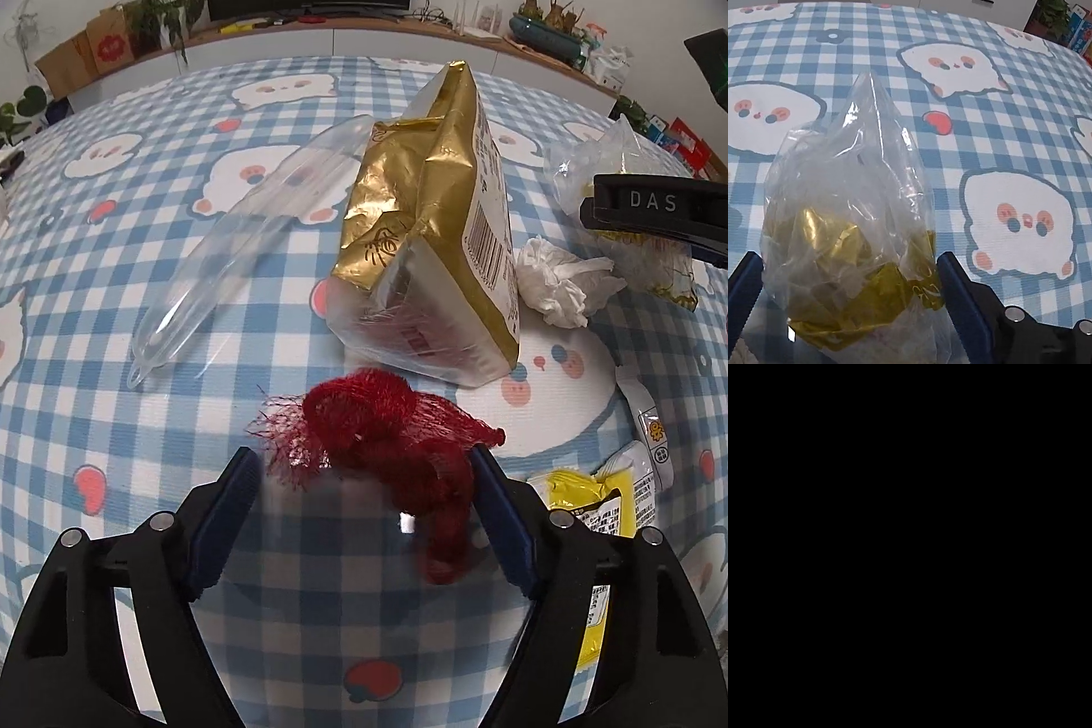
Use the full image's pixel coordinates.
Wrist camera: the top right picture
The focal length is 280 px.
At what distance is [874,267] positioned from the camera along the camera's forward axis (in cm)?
8.1

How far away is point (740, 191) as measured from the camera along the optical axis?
14.5 cm

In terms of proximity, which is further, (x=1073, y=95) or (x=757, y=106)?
(x=1073, y=95)

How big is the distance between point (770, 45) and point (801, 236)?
220 millimetres

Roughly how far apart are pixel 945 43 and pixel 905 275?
0.256m

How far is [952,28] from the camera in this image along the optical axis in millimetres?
292

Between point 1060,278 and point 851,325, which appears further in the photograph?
point 1060,278

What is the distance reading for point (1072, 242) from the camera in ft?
0.607

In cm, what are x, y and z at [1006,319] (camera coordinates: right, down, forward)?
(3.1, 4.1, 7.4)

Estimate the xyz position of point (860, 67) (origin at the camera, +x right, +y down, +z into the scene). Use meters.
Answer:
(-0.039, -0.097, 0.220)

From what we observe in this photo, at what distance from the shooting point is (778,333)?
11.4 centimetres

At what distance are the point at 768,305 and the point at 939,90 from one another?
0.200 meters

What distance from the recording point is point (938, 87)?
22.8cm

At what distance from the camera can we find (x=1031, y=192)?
0.644 feet

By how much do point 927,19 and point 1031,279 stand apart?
289mm

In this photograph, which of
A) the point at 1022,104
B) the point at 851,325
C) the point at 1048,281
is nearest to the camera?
the point at 851,325

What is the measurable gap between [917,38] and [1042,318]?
10.54 inches

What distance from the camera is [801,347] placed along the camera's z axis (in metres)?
0.114

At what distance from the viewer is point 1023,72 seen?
0.280m

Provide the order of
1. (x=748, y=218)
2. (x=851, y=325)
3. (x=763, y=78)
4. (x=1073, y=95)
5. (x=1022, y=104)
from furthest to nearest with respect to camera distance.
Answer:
(x=1073, y=95)
(x=1022, y=104)
(x=763, y=78)
(x=748, y=218)
(x=851, y=325)

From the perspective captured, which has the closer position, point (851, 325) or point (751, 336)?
point (851, 325)

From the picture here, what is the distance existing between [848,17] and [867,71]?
3.98 inches

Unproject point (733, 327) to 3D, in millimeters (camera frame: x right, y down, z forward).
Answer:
(-54, 48, 67)
